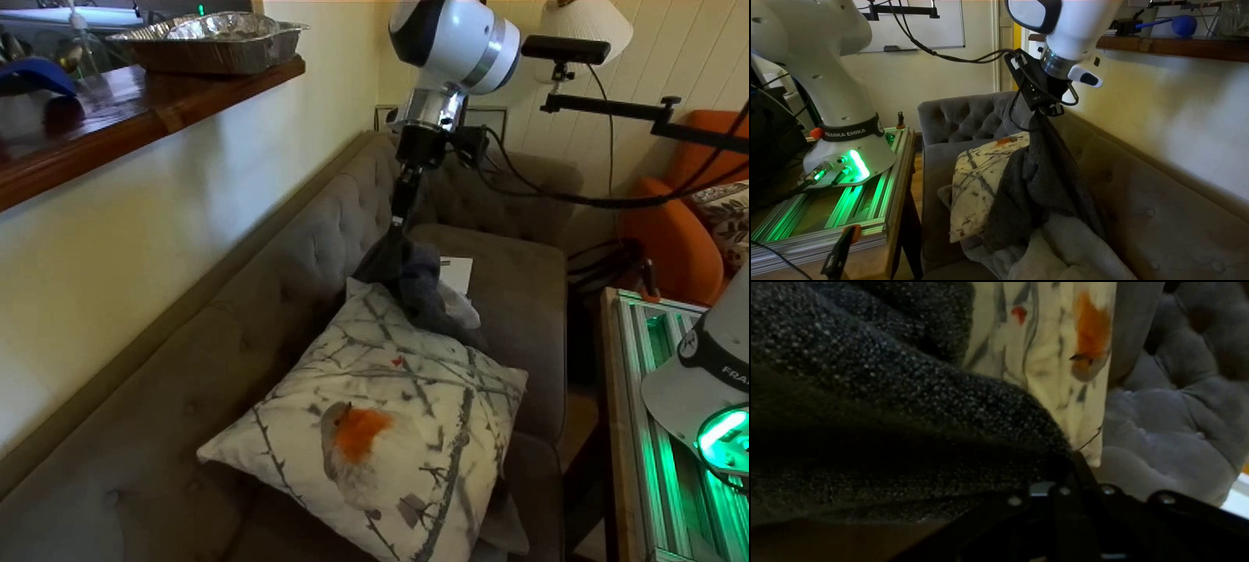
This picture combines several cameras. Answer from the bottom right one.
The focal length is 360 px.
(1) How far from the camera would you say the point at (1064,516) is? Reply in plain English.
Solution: Seen from the camera, the point at (1064,516) lies at a depth of 10.7 cm.
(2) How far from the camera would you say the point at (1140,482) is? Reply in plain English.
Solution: Seen from the camera, the point at (1140,482) lies at a depth of 72.2 cm.
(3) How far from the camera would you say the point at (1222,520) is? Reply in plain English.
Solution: Seen from the camera, the point at (1222,520) lies at a depth of 10.8 cm.
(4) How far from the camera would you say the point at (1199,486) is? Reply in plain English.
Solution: Seen from the camera, the point at (1199,486) lies at a depth of 80.2 cm.
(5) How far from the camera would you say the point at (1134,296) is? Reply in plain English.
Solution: Seen from the camera, the point at (1134,296) lies at a depth of 81.0 cm.
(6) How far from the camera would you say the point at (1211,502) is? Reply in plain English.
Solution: Seen from the camera, the point at (1211,502) lies at a depth of 85.3 cm.
